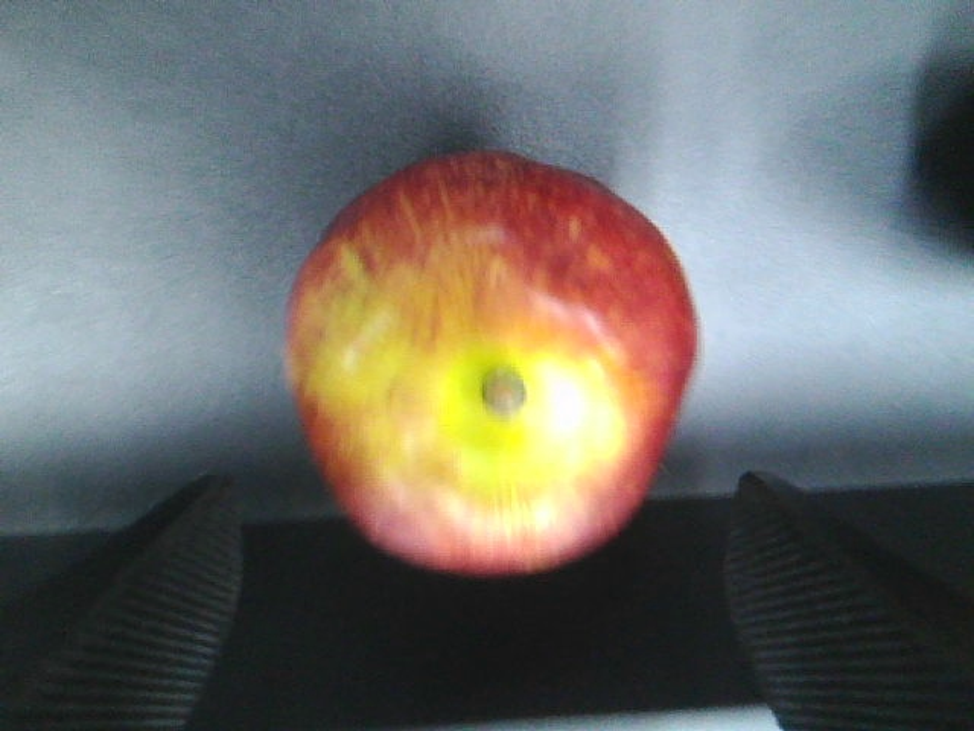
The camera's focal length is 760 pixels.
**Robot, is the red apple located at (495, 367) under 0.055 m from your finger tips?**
Yes.

